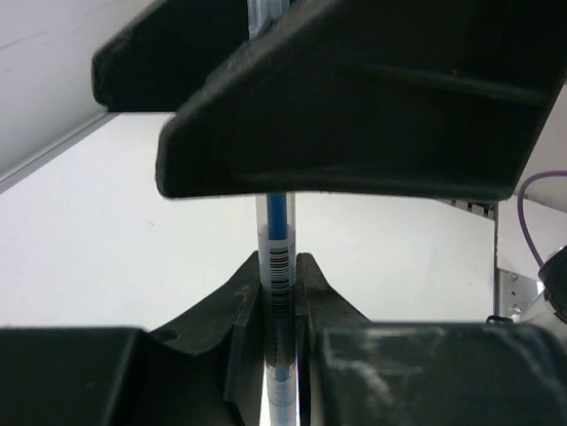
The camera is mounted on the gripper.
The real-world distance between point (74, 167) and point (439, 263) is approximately fifty-eight centimetres.
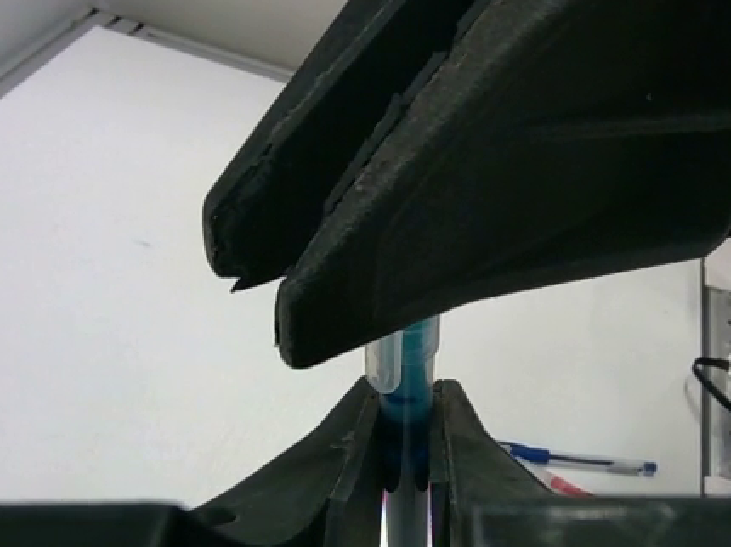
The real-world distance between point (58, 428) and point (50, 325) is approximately nine centimetres.
